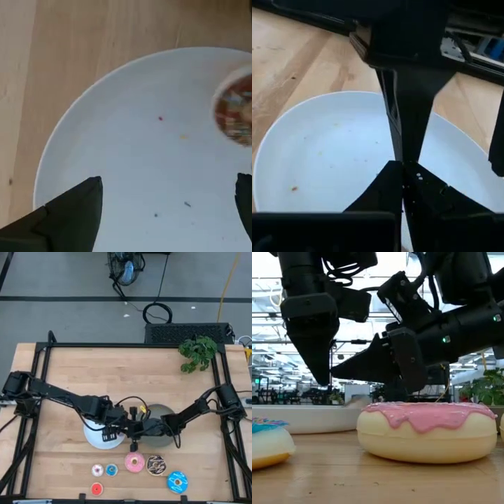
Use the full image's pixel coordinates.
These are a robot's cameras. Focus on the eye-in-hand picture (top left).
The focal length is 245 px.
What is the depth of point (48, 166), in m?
0.160
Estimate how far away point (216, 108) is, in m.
0.147
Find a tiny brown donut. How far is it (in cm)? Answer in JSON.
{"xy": [235, 112], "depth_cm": 14.4}
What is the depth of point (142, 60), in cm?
14.5
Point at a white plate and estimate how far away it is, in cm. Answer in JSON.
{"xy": [127, 136], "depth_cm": 15.6}
